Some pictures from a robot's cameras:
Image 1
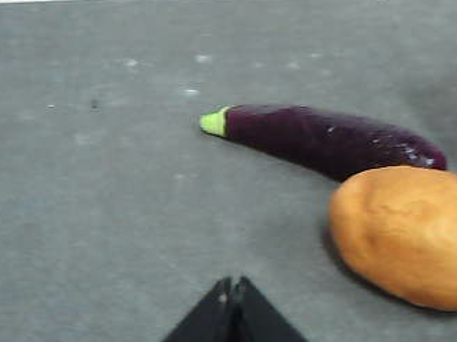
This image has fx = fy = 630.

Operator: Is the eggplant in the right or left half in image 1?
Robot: Right
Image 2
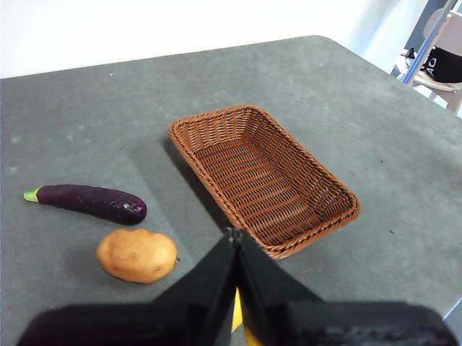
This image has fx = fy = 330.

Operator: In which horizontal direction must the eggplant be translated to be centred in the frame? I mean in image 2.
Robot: Right
